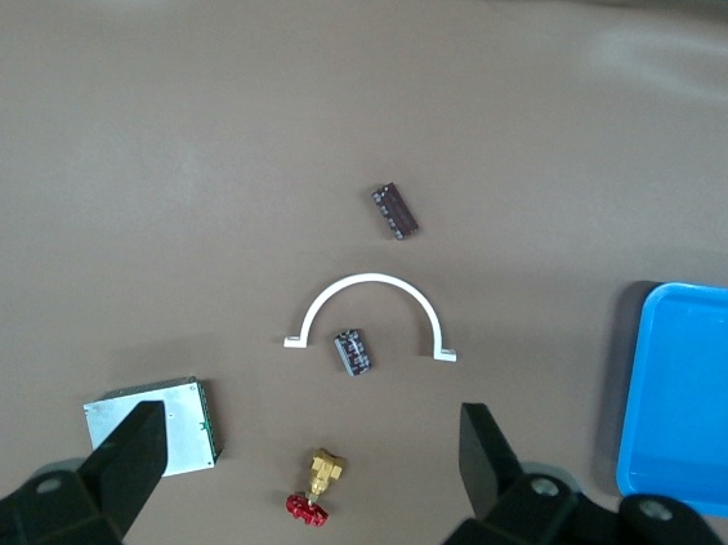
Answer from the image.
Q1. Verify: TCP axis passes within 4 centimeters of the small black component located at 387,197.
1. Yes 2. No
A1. 2

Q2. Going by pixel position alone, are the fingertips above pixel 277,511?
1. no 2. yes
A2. 2

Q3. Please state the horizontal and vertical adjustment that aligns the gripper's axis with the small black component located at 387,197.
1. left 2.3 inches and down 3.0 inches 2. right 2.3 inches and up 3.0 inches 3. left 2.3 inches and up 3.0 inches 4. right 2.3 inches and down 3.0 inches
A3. 2

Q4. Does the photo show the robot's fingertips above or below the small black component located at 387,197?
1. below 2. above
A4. 1

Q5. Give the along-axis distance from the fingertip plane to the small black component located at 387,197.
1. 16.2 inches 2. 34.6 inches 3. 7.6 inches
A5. 1

